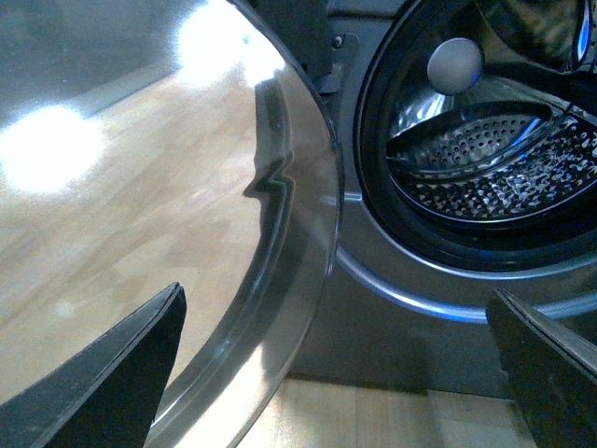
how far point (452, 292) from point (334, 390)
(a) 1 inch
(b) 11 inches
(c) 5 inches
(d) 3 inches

b

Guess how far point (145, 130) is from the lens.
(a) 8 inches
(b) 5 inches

a

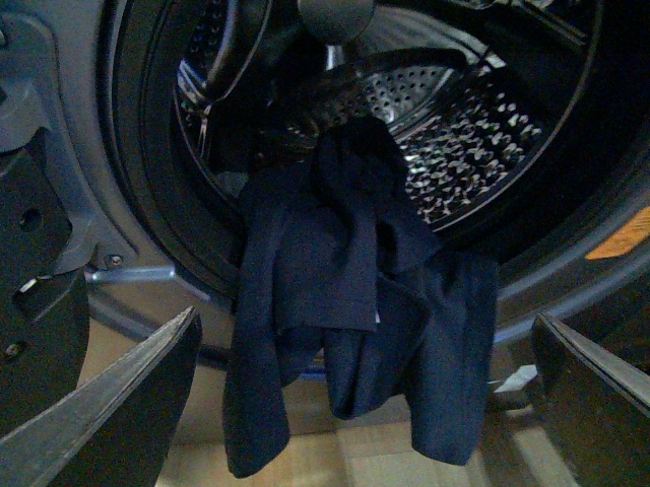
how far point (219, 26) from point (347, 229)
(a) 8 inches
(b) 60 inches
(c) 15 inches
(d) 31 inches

c

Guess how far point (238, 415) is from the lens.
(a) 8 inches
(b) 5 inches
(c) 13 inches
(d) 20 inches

c

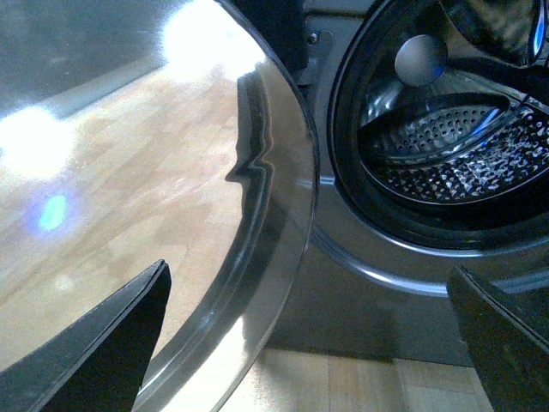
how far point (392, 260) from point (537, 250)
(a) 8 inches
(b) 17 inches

a

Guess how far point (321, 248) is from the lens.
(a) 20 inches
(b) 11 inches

a

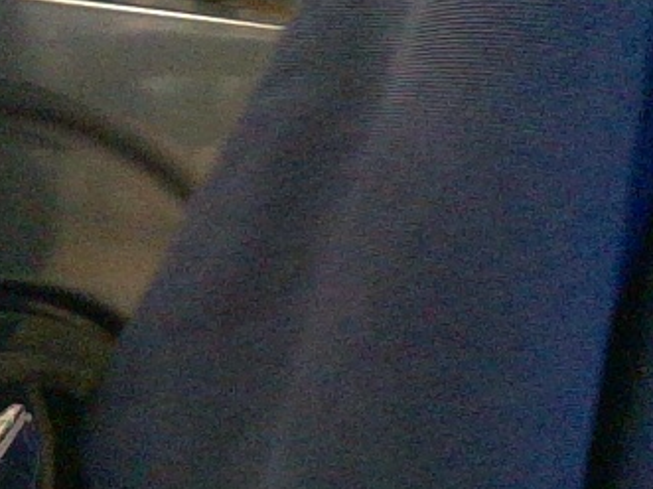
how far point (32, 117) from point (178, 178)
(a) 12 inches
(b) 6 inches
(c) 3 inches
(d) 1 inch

c

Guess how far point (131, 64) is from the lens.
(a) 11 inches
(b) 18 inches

a

